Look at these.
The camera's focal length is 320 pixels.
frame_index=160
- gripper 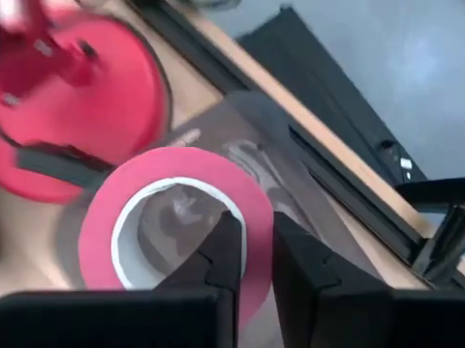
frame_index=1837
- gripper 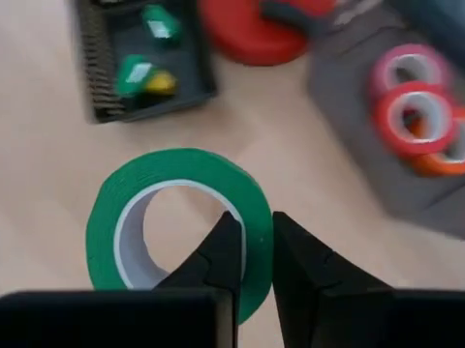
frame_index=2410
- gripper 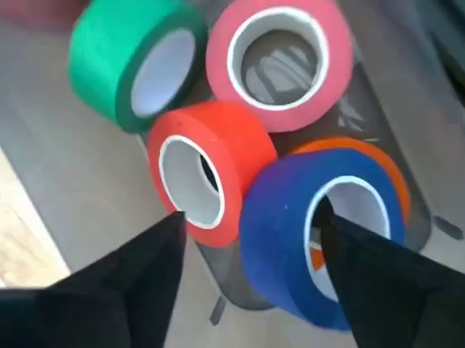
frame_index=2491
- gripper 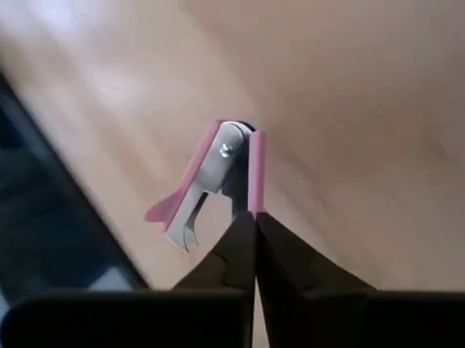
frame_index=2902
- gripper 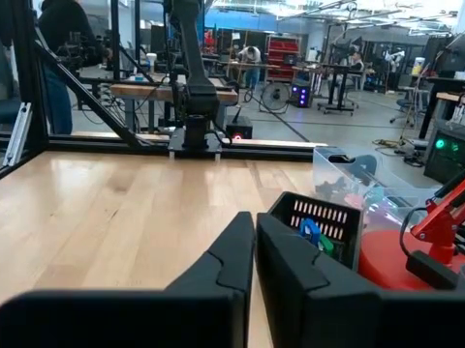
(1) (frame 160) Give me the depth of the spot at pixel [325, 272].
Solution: 66 millimeters
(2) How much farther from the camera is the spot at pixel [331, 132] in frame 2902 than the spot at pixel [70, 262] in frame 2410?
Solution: 3283 millimeters
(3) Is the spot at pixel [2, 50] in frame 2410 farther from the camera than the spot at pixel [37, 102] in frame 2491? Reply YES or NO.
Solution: NO
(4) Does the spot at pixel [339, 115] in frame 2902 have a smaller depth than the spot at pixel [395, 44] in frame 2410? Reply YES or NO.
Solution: NO
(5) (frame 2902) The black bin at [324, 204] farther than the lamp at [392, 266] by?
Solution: 91 millimeters
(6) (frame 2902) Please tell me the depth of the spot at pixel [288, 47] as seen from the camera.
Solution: 4197 millimeters
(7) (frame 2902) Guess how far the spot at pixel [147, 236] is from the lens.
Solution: 427 millimeters
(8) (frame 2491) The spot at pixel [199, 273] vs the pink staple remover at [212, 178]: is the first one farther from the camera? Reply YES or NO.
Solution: NO
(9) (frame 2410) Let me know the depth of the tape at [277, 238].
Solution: 100 millimeters
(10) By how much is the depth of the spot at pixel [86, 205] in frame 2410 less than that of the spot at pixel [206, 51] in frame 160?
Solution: 35 millimeters
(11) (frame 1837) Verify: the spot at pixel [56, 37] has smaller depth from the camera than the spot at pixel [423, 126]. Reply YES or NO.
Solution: NO
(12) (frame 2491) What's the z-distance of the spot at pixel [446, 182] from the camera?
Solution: 105 millimeters
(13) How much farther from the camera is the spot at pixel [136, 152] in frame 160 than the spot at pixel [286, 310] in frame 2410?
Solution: 111 millimeters
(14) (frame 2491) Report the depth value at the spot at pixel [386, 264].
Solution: 129 millimeters
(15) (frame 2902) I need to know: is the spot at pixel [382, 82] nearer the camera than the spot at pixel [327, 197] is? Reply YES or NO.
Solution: NO
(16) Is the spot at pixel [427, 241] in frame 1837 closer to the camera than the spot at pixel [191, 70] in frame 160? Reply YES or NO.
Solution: NO
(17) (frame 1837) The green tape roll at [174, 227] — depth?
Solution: 303 millimeters
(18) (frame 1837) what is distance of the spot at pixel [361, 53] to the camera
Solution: 319 millimeters
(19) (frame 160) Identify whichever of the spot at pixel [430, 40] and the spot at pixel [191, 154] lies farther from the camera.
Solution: the spot at pixel [430, 40]
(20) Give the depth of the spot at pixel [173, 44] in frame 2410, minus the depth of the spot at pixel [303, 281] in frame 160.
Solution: 57 millimeters
